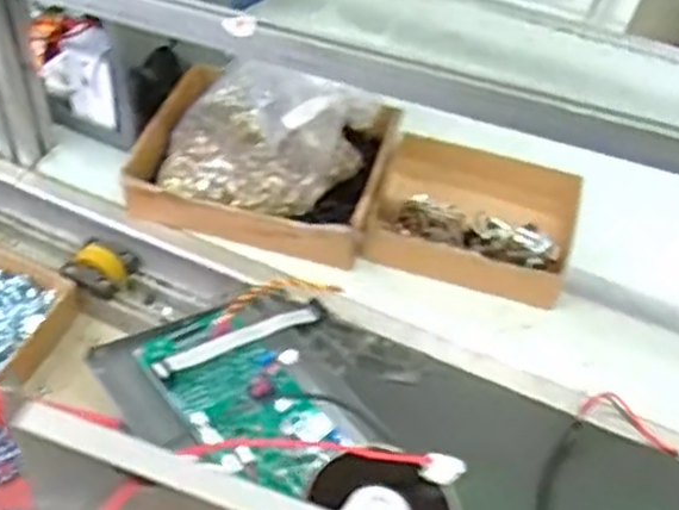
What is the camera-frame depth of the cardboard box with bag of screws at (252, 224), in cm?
79.2
